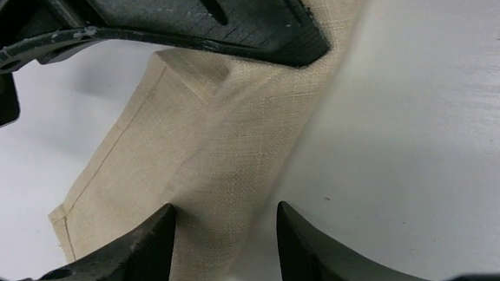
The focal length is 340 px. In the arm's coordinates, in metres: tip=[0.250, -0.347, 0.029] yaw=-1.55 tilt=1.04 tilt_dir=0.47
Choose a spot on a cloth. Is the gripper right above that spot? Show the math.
Cloth: at (203, 135)
Where the gripper would land: (231, 208)
Gap right in the picture ≈ -0.019 m
Gap up in the picture ≈ 0.034 m
Picture right, in the arm's axes = (cos(yaw), sin(yaw)) = (cos(-1.55), sin(-1.55)) = (0.021, -1.000)
Picture up, in the arm's axes = (-sin(yaw), cos(yaw)) = (1.000, 0.021)
Move = gap right · picture right + gap up · picture up = -0.019 · (0.021, -1.000) + 0.034 · (1.000, 0.021) = (0.034, 0.020) m
New position = tip + move = (0.250, -0.347) + (0.034, 0.020) = (0.284, -0.327) m
Distance to move = √(0.034² + 0.020²) = 0.039 m
Lined up (within 0.02 m)? 0.039 ≥ 0.02, so no
